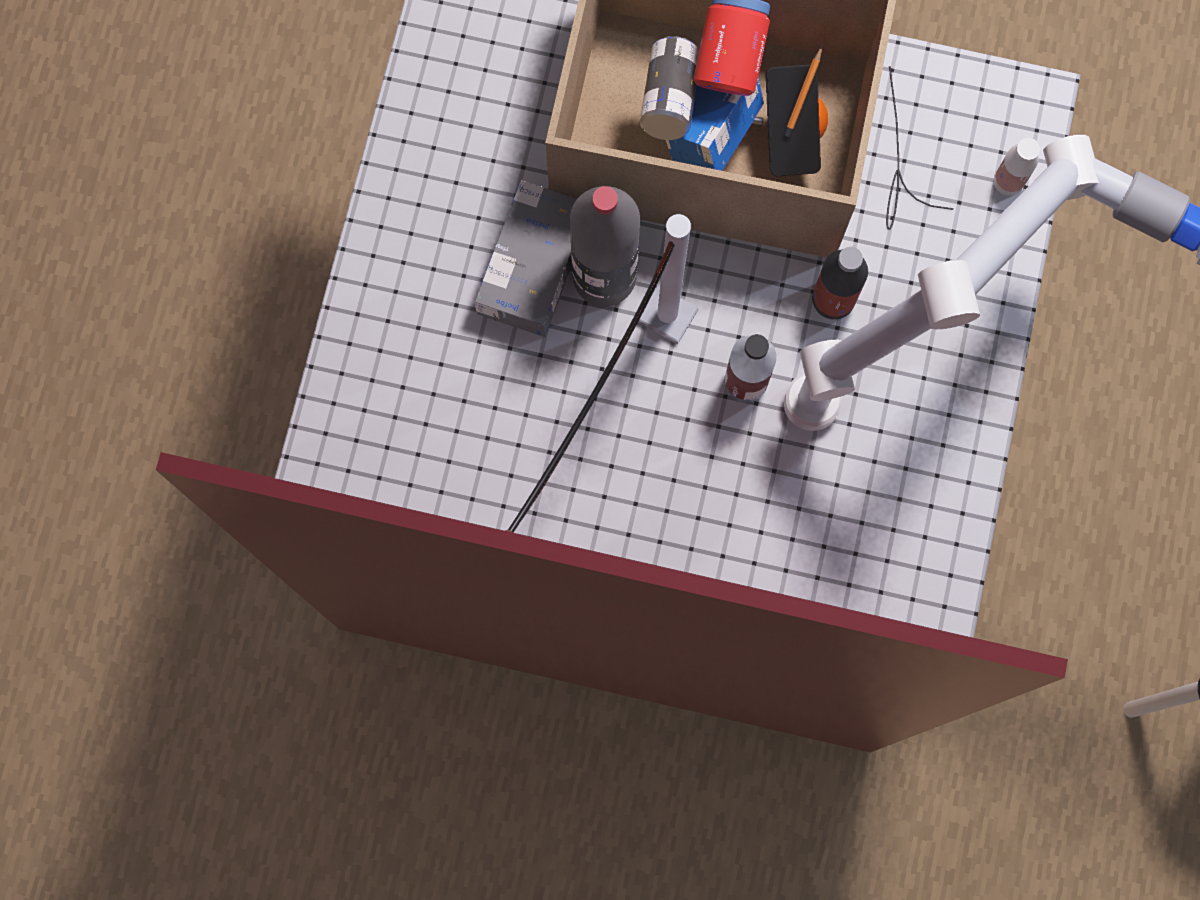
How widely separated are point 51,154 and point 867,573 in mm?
1902

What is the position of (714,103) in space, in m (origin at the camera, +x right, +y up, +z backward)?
(0.150, 0.455, -2.490)

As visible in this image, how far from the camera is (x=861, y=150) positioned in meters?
2.398

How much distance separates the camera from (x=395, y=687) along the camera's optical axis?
337.4 cm

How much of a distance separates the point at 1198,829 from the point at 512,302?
1655mm

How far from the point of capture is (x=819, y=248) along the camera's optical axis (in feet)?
8.429

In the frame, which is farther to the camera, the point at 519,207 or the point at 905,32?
the point at 905,32

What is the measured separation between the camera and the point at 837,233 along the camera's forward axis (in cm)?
249.7

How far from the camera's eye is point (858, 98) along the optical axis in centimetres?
264.4

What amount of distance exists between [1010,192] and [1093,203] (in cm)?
103.2

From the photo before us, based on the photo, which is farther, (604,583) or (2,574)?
(2,574)

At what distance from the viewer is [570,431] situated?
230.9cm

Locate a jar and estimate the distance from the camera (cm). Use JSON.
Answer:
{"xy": [732, 46], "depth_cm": 240.3}

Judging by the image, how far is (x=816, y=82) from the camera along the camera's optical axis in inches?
99.77

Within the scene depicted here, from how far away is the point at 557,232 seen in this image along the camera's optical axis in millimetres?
2543

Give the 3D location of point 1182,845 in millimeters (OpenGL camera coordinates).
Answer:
(1019, -692, -3316)

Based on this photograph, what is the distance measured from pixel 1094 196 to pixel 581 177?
0.656 m

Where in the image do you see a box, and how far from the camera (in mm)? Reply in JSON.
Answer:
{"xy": [529, 261], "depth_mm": 2535}
